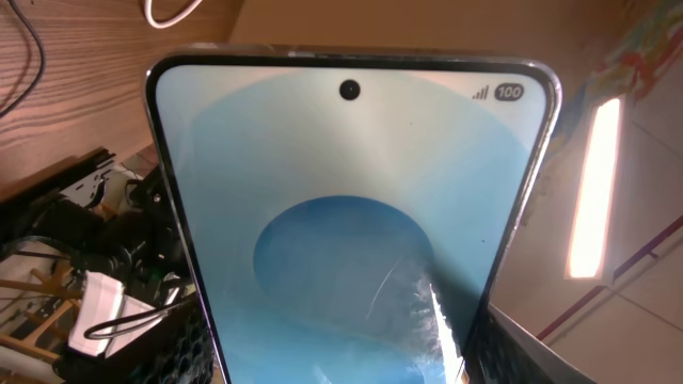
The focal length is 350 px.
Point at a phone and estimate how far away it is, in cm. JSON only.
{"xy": [349, 161], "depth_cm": 6.8}
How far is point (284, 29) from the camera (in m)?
0.82
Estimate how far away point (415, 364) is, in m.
0.10
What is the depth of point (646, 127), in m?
2.16
